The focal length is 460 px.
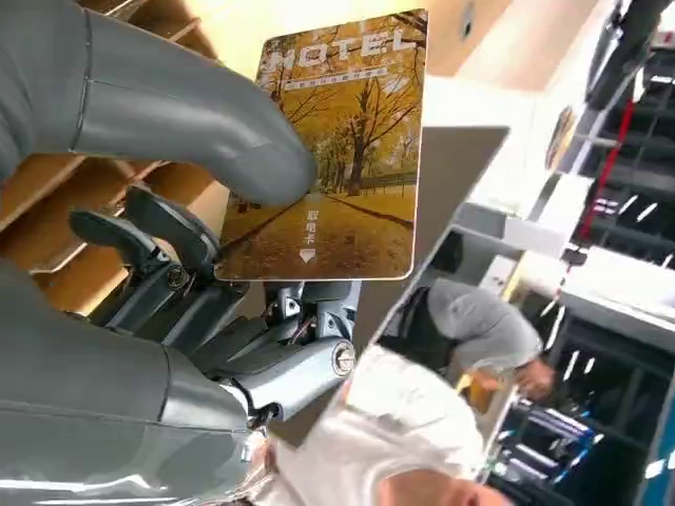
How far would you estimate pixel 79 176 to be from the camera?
0.27m

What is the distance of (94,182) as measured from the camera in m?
0.27

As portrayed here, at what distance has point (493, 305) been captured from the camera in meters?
1.92

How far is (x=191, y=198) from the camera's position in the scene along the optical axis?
29.0cm

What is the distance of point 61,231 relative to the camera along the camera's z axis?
0.840ft

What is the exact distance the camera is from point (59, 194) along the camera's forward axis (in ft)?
0.89

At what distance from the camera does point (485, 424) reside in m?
2.54

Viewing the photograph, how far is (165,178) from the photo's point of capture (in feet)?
0.99
